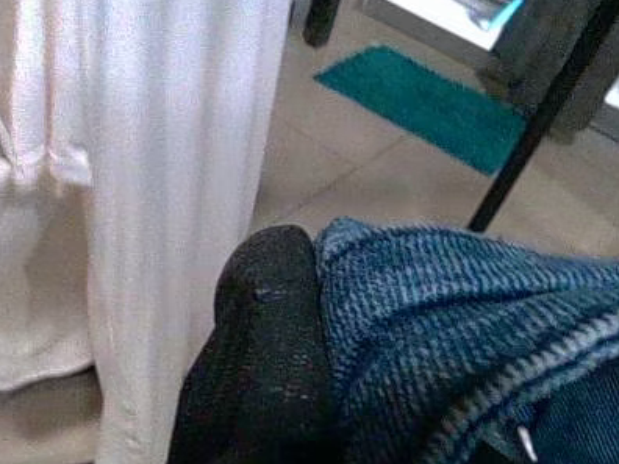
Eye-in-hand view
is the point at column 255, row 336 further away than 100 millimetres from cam no
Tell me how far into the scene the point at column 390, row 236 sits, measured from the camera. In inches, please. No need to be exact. Approximately 3 inches.
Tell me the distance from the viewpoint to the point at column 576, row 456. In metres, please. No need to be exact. 0.11 metres from the camera.
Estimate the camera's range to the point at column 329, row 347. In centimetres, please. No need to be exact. The camera is 7 centimetres from the point at column 329, row 347.
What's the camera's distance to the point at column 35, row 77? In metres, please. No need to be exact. Around 0.32 metres.
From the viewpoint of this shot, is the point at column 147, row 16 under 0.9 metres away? yes
